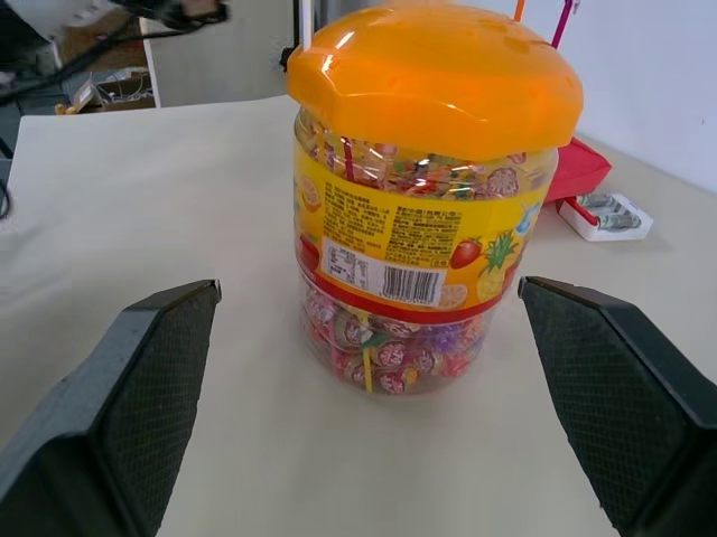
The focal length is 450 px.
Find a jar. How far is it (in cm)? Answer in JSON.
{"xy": [437, 112], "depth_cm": 17.5}
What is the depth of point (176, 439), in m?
0.076
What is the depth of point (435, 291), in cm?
23.2
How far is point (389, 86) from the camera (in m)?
0.178
